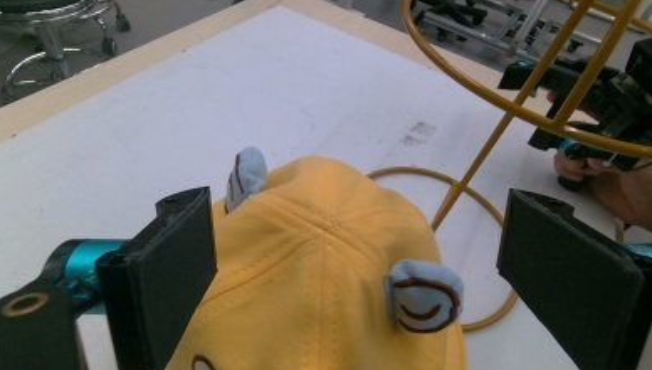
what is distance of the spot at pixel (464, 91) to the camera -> About 47.6 cm
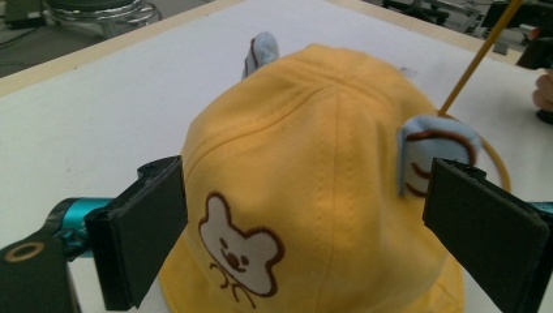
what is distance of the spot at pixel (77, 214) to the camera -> About 6.9 cm
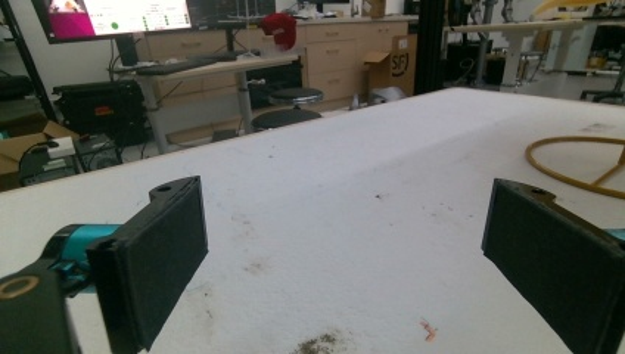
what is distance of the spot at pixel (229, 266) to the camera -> About 21.0 cm
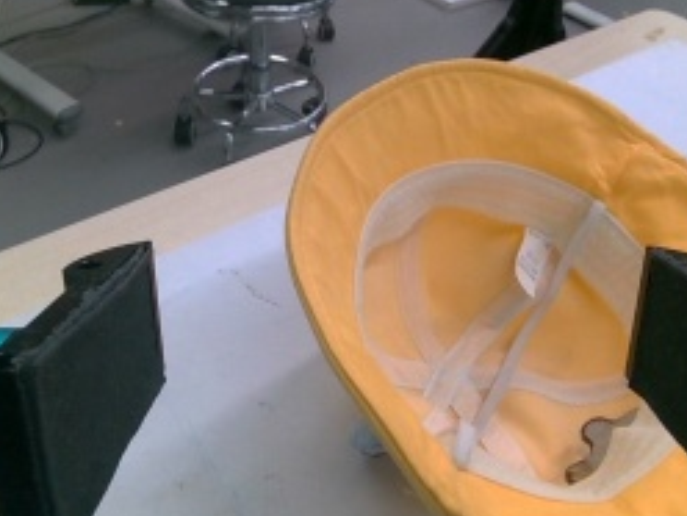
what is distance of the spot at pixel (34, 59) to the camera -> About 165.9 cm
